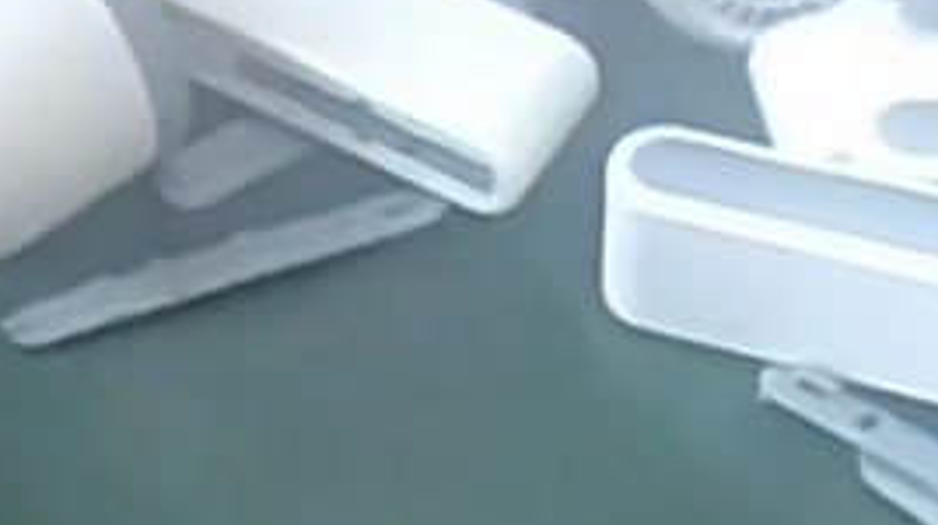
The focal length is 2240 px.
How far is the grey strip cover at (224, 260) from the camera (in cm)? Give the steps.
Edges: (5, 332), (435, 199)
Actual size ≈ 9.5 cm
Size in the image = √((435 − 5)² + (332 − 199)²) = 450 px
Distance = focal length × actual size / size in the image = 2240 × 9.5 / 450 = 47.3 cm
